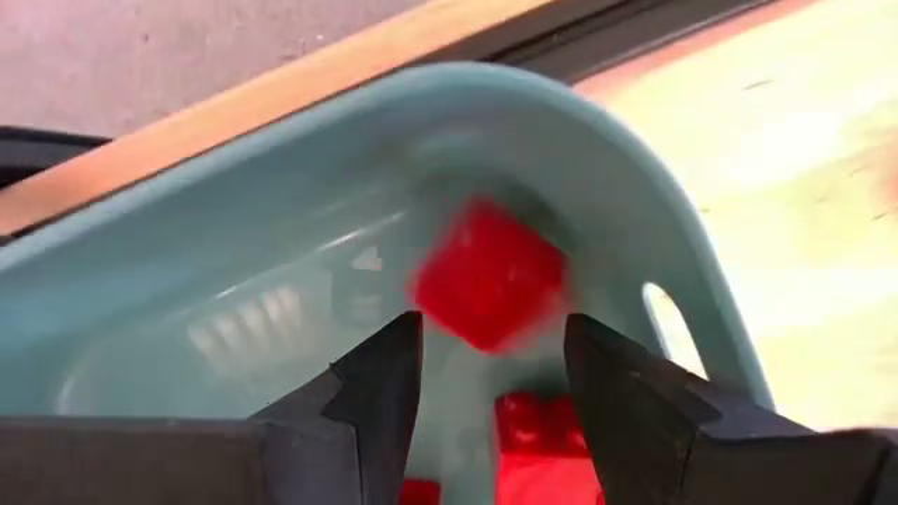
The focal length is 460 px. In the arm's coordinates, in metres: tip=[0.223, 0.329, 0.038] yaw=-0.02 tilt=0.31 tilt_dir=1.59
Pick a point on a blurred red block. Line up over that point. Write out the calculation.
Blurred red block: pixel (488, 274)
Going straight down, the gripper lands at: (488, 318)
Error right in the picture: about 0.000 m
Error up in the picture: about 0.013 m
Picture right, in the arm's axes = (cos(yaw), sin(yaw)) = (cos(-0.02), sin(-0.02)) = (1.000, -0.020)
Picture up, in the arm's axes = (-sin(yaw), cos(yaw)) = (0.020, 1.000)
Move = error right * picture right + error up * picture up = 0.000 * (1.000, -0.020) + 0.013 * (0.020, 1.000) = (0.000, 0.013) m
New position = tip + move = (0.223, 0.329) + (0.000, 0.013) = (0.223, 0.342) m
Distance to move = sqrt(0.000^2 + 0.013^2) = 0.013 m
Already lined up (within 0.02 m)? 0.013 < 0.02, so yes
